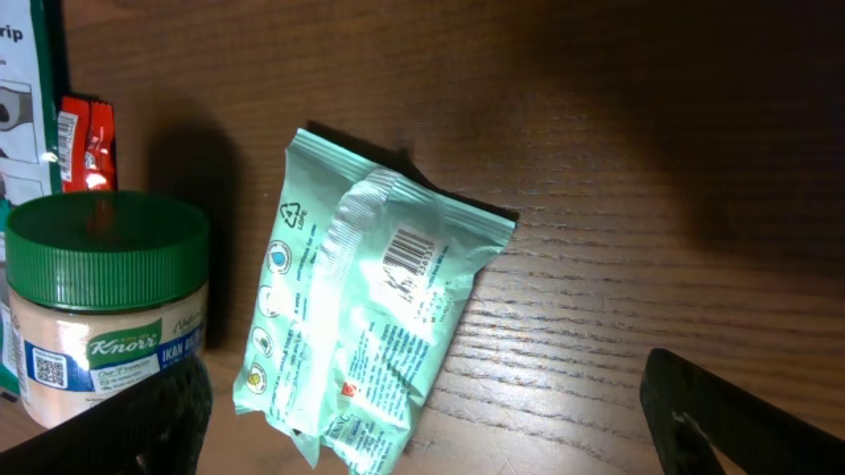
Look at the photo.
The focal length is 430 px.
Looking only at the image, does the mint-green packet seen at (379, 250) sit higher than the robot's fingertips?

Yes.

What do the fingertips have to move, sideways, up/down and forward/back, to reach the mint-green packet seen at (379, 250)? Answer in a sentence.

The arm brings its fingertips to the mint-green packet seen at (379, 250) by translating the gripper 1.3 cm to the left, 0.8 cm up and 5.6 cm forward.

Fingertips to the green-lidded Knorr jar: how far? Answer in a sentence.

Measured at the fingertips, my distance to the green-lidded Knorr jar is 12.3 cm.

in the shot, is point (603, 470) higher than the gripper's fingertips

No.

